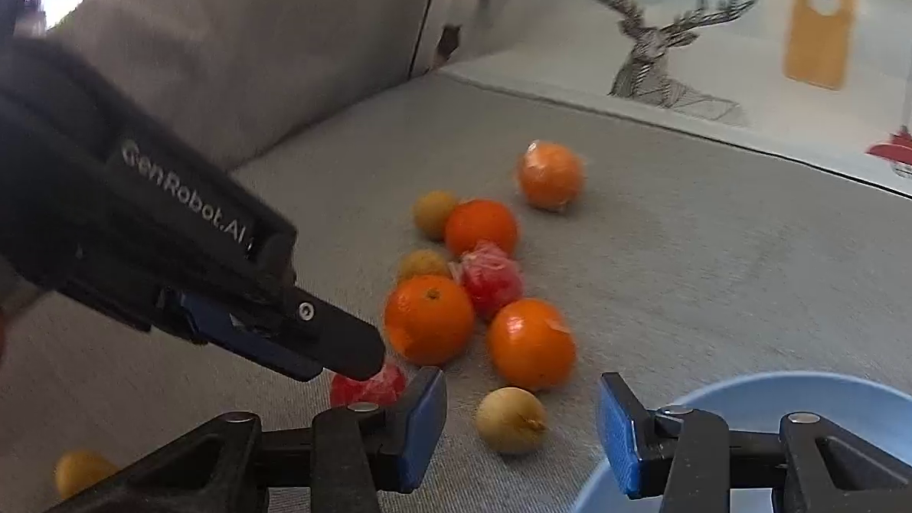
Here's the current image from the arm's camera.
From the image, the width of the small tan fruit at pixel (511, 419) is estimated at 2.7 cm.
Measured point to point, the blue plate at pixel (910, 425) and the grey armrest cushion at pixel (243, 19) are 40.5 cm apart.
Of the lone yellow fruit at pixel (83, 472) and the grey armrest cushion, the shallower in depth is the lone yellow fruit.
In this image, the depth of the blue plate is roughly 18.8 cm.
Relative to the camera, the small tan fruit at pixel (511, 419) sits at a depth of 20.0 cm.
